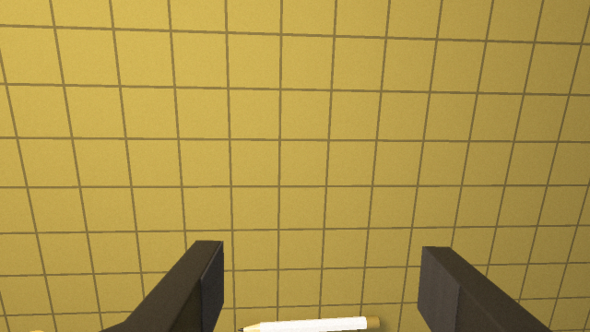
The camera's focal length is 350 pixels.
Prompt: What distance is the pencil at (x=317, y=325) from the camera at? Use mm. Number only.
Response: 263

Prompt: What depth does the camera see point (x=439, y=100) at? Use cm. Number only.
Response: 22.8

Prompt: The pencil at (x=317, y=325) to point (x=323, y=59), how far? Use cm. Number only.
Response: 18.8

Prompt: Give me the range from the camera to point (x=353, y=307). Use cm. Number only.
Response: 27.0

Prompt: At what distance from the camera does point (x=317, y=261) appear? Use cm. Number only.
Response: 25.6

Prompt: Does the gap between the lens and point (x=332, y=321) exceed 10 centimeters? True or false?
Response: True

